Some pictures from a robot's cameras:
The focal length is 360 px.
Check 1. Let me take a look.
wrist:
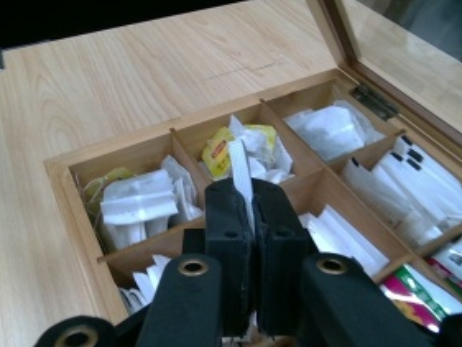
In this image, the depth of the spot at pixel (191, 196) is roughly 22 centimeters.
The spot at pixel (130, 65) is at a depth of 40 centimeters.
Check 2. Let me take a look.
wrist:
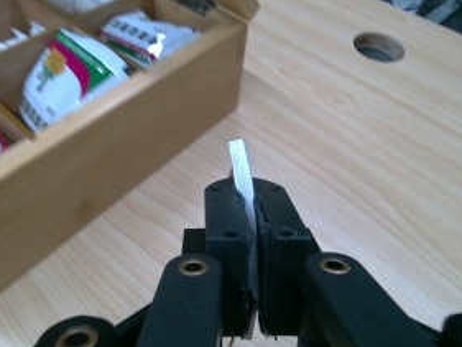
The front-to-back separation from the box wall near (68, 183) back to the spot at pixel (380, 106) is 12 centimeters.
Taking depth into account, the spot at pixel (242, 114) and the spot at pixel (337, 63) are 12 centimeters apart.
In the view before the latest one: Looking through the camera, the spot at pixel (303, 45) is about 46 centimeters away.
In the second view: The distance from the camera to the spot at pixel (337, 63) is 34 centimeters.
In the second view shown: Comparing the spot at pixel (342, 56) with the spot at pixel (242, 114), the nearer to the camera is the spot at pixel (242, 114).
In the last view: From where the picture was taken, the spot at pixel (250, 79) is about 31 centimeters away.
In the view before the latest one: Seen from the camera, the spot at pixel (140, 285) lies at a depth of 17 centimeters.
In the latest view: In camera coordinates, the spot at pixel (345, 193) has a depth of 25 centimeters.
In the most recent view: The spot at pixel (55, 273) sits 20 centimeters from the camera.
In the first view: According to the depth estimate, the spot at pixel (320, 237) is 21 centimeters from the camera.
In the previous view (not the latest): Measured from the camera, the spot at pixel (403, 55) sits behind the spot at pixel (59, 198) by 4 centimeters.
